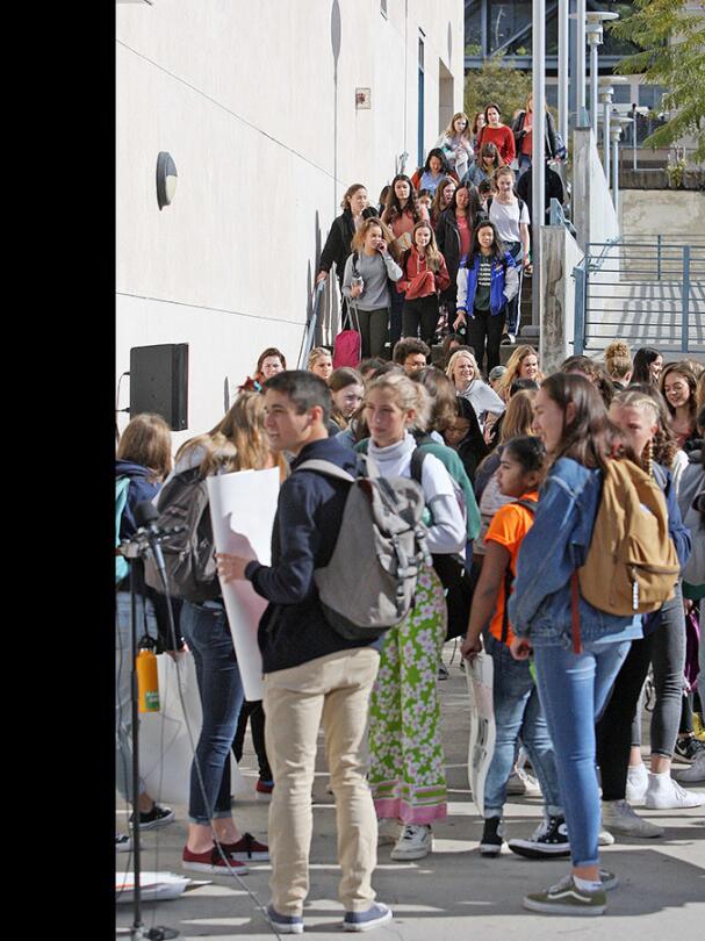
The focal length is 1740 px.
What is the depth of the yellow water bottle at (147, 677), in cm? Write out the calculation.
Opposite edges: (145, 648), (148, 713)
Physical span ≈ 21.7 cm
Apparent span = √((148 − 145)² + (713 − 648)²) = 65 px
Depth = focal length × physical span / apparent span = 1740 × 21.7 / 65 = 580.9 cm
